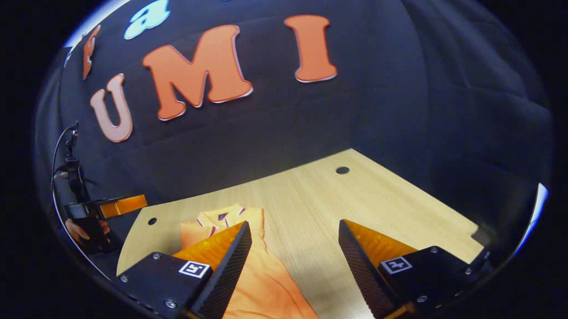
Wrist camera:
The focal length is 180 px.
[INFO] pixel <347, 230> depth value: 12 cm
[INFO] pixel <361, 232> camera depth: 12 cm
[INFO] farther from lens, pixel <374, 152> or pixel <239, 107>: Pixel <374, 152>
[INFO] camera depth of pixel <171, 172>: 63 cm
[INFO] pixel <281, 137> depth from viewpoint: 67 cm
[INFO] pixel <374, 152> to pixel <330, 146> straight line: 23 cm
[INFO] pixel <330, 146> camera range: 74 cm
